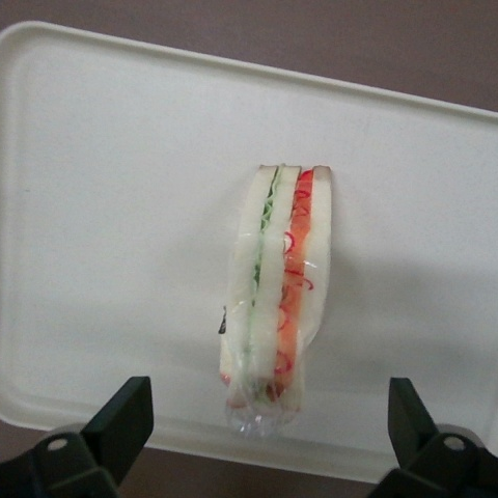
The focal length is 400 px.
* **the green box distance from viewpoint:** green box not found
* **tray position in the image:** x=94, y=209
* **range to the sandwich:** 8 inches
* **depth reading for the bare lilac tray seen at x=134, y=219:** not in view
